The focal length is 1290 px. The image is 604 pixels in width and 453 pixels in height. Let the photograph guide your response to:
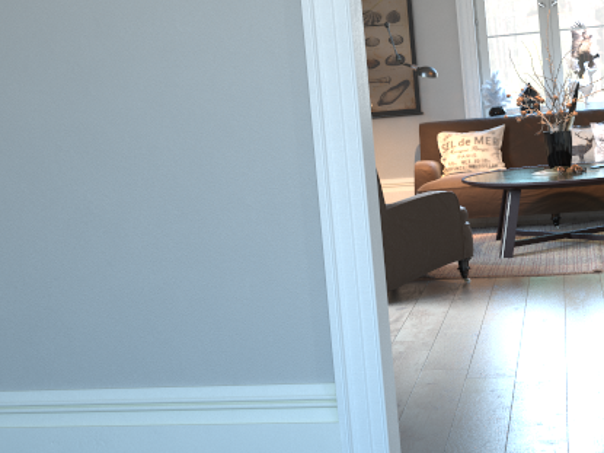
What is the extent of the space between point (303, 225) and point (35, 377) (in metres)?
0.97

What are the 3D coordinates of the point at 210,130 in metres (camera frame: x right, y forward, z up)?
(-0.27, 3.75, 0.28)

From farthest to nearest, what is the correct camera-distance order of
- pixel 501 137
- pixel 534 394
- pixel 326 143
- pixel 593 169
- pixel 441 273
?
pixel 501 137, pixel 593 169, pixel 441 273, pixel 534 394, pixel 326 143

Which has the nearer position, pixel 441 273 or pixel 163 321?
pixel 163 321

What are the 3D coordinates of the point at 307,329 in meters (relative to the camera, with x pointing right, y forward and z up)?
(0.01, 3.77, -0.30)

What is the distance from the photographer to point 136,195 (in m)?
3.82

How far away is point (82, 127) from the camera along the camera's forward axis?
3.82 meters

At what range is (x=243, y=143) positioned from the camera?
3734 mm

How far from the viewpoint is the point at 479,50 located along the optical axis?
35.2 ft

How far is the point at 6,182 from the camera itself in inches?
153

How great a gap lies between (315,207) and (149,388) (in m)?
0.74

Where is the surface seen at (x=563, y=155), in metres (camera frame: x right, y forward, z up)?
(1.69, 8.54, 0.47)

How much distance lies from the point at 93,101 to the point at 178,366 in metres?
0.83

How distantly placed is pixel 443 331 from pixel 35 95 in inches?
115

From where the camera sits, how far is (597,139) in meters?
9.72

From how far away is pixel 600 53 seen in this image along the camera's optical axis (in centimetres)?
1055

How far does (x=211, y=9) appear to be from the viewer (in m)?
3.70

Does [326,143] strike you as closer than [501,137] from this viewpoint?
Yes

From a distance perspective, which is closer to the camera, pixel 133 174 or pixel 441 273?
pixel 133 174

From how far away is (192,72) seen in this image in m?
3.74

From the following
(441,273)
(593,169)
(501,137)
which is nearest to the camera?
(441,273)

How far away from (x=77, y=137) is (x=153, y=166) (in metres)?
0.25

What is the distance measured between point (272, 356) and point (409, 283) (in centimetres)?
394
